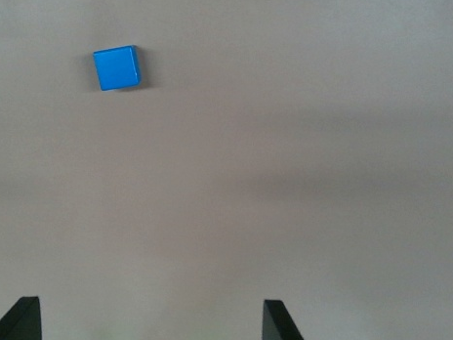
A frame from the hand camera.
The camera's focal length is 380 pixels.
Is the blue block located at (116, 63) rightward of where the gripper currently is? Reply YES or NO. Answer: NO
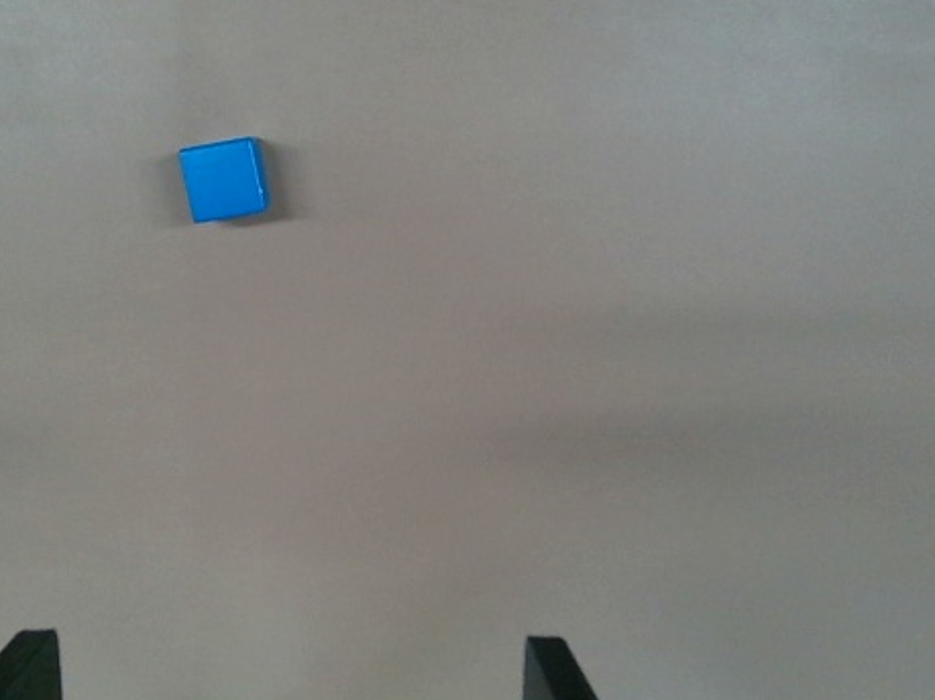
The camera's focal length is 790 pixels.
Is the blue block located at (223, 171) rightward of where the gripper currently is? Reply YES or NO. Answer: NO
